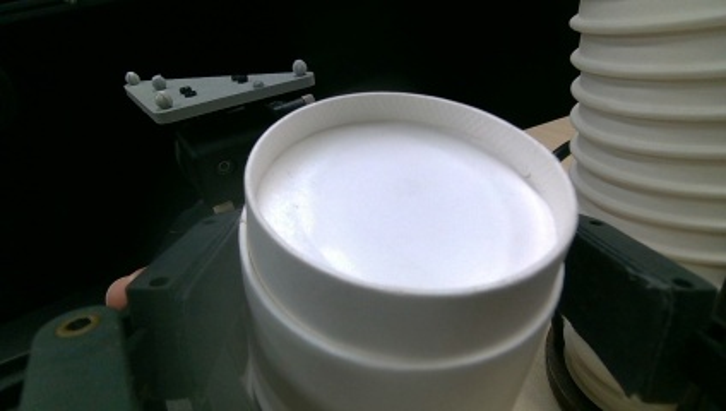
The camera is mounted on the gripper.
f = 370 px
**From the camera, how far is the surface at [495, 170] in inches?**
roughly 3.0 inches

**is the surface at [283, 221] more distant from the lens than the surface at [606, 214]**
no

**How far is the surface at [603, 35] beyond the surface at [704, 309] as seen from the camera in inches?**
roughly 2.3 inches

